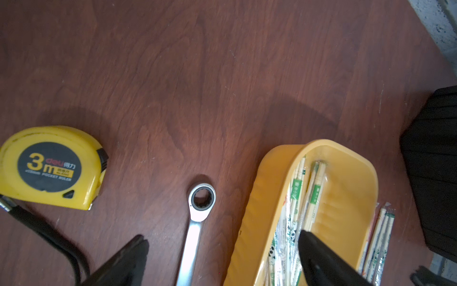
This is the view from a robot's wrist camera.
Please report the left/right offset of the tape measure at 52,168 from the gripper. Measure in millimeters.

124 millimeters to the left, more or less.

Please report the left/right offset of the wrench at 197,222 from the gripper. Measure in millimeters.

32 millimeters to the left, more or less.

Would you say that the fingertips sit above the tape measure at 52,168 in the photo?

No.

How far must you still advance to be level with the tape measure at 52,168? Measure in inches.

1.3 inches more.

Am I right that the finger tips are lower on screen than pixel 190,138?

Yes.

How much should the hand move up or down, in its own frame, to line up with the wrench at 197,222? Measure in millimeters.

The gripper should go 68 millimeters down.

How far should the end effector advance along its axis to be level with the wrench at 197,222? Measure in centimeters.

I'd say 6.2 centimeters.

